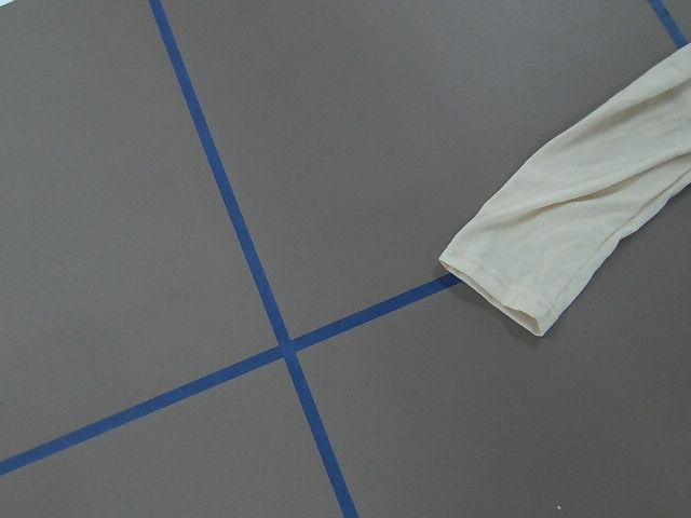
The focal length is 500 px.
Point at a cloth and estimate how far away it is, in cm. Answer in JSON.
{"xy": [598, 180], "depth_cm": 39.3}
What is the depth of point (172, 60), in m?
0.447
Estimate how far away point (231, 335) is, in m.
0.397
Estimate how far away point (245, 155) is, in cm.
42.6
